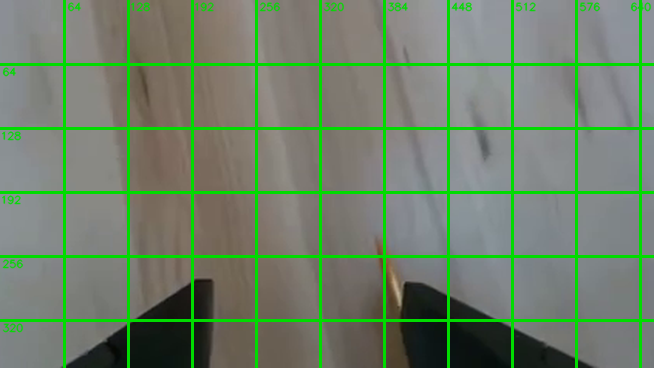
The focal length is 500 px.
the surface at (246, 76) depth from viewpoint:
13cm
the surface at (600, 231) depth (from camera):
13cm
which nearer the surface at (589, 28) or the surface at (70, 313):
The surface at (70, 313)
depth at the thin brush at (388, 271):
13cm
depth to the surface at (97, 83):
13cm
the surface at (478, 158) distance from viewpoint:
13cm
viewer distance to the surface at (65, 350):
12cm
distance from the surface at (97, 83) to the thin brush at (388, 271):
9cm
